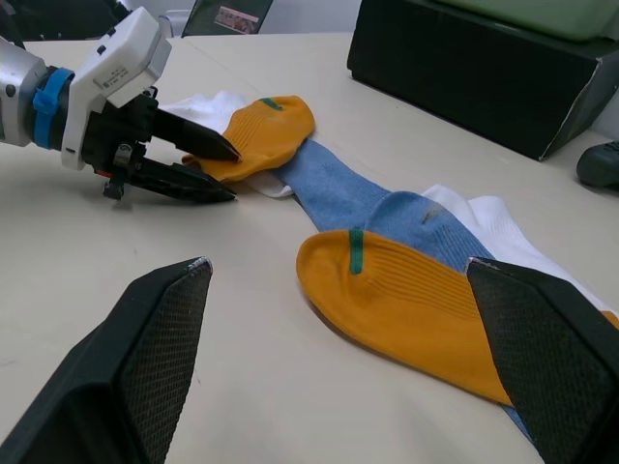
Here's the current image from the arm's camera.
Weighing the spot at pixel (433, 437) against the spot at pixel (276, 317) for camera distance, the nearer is the spot at pixel (433, 437).
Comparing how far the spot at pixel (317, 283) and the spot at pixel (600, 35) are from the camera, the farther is the spot at pixel (600, 35).
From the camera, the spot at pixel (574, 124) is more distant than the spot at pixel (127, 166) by 0.164 m.
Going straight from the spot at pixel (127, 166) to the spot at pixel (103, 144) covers 0.019 m.
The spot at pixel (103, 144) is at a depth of 0.241 m.
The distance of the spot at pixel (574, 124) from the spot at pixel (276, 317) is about 0.406 m.
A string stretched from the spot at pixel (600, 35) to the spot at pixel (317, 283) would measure 0.472 m.
